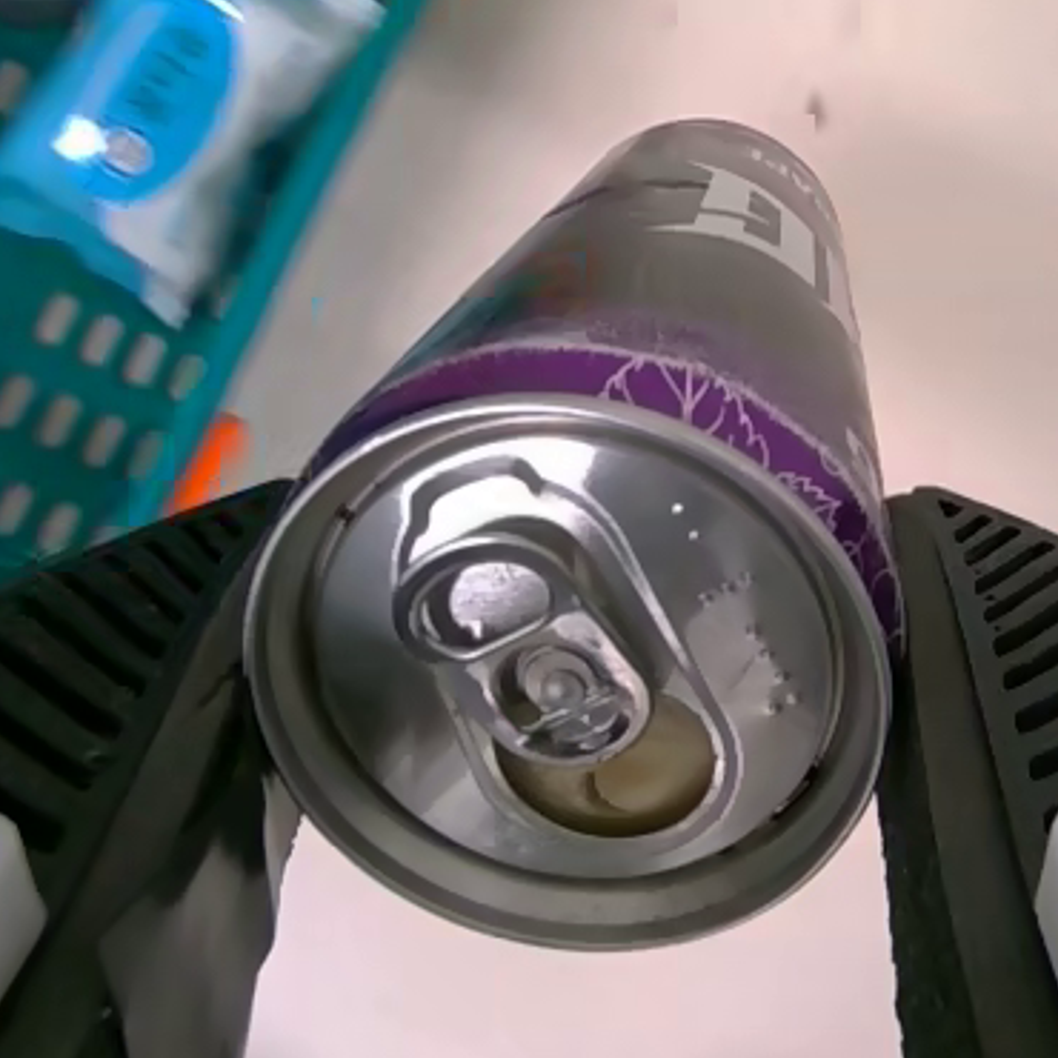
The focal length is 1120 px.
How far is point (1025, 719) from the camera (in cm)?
8.7
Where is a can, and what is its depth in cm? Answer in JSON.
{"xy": [573, 619], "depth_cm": 9.1}
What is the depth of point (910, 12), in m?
0.378
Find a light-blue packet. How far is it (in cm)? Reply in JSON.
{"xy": [215, 32], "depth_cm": 38.4}
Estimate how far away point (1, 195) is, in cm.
40.8
